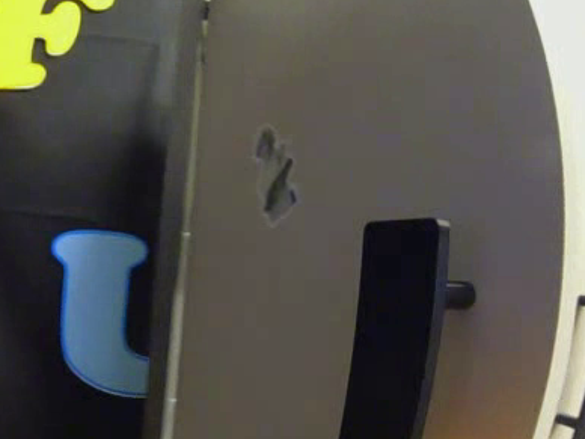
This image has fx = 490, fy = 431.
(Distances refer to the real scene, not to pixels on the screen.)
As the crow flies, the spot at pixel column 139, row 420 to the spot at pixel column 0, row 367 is twenty-seven centimetres.
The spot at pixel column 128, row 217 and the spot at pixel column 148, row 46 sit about thirty-nine centimetres from each other.
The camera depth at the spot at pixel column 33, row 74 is seventy-eight centimetres.
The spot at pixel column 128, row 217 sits seventy-nine centimetres from the camera.
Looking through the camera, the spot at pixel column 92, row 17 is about eighty-three centimetres away.
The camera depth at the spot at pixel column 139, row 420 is seventy-five centimetres.
